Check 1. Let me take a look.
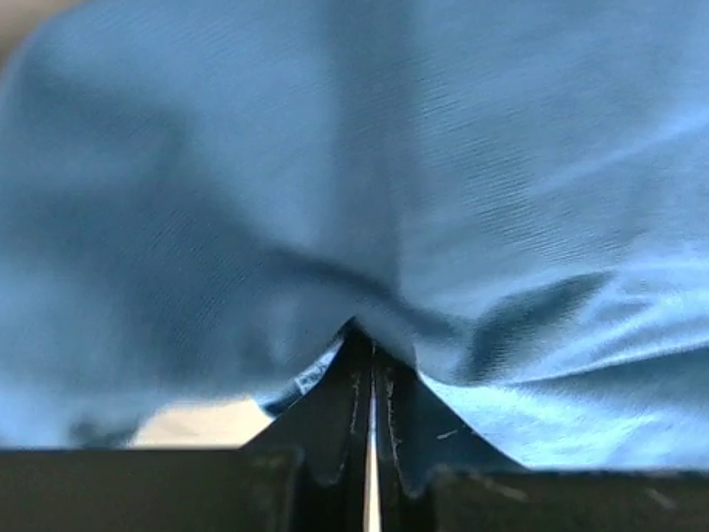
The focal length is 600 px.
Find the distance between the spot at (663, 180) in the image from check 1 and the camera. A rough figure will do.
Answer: Approximately 111 millimeters.
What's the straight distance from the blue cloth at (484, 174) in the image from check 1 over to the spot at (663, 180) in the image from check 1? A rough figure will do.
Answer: approx 34 millimeters
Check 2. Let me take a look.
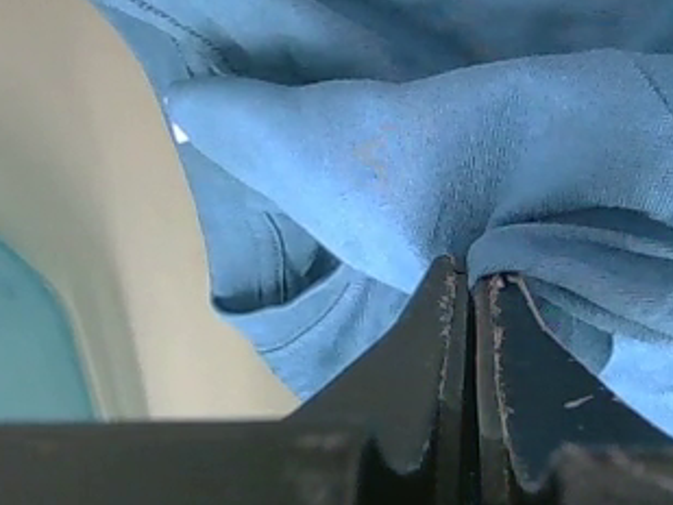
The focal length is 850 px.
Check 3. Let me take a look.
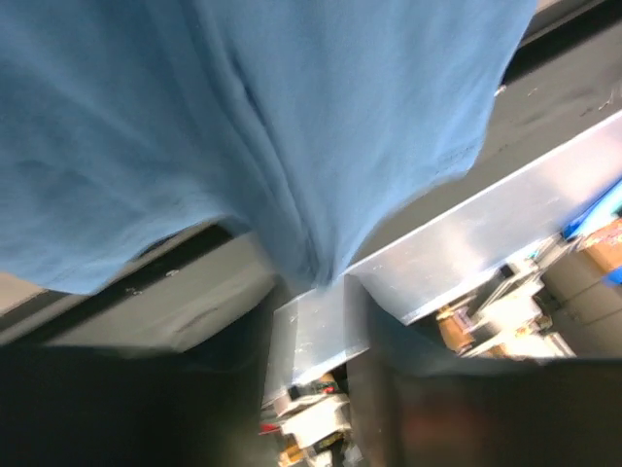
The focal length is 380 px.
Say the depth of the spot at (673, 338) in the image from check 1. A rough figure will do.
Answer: Roughly 139 millimeters.
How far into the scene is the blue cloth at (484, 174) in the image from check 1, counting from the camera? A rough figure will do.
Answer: Estimated at 110 millimeters.
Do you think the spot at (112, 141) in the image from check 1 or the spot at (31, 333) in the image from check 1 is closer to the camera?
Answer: The closer one is the spot at (112, 141) in the image from check 1.
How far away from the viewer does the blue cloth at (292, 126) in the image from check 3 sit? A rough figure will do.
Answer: Its depth is about 131 millimeters.
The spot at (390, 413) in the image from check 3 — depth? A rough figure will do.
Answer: I'd estimate 75 millimeters.
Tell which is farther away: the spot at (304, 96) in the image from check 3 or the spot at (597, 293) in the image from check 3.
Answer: The spot at (597, 293) in the image from check 3 is the farther one.
